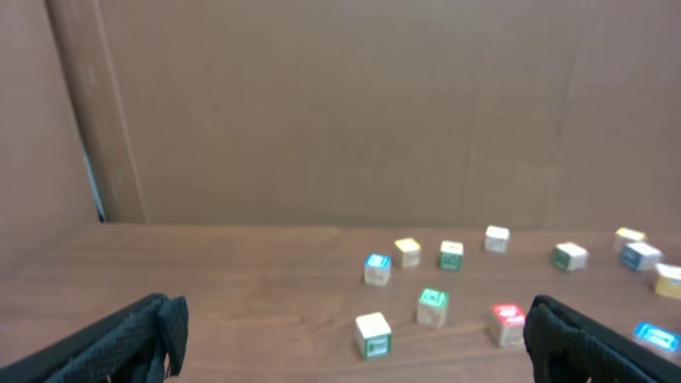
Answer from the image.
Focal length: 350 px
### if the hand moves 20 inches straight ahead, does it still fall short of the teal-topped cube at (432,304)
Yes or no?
No

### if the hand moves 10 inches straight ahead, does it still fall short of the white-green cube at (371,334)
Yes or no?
No

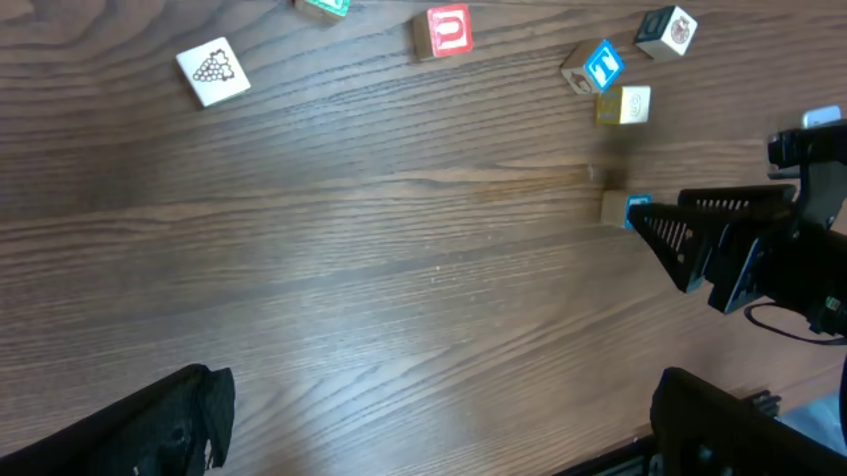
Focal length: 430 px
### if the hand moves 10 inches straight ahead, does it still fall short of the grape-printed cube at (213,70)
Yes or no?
No

